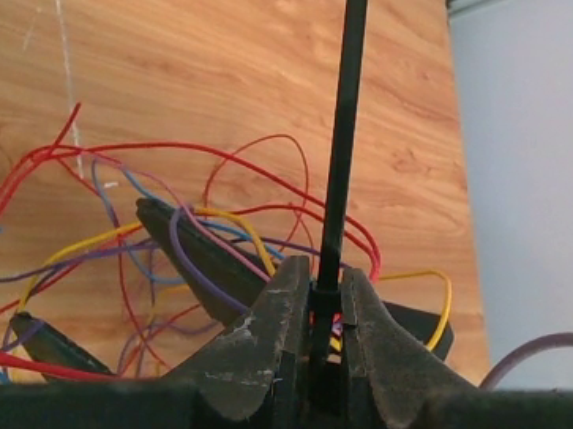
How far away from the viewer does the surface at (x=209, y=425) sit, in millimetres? 42
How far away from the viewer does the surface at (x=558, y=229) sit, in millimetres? 771
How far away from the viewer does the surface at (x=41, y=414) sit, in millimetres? 34
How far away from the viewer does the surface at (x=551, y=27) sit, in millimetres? 801
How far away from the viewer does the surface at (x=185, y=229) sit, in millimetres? 225
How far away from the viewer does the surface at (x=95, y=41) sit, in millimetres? 393
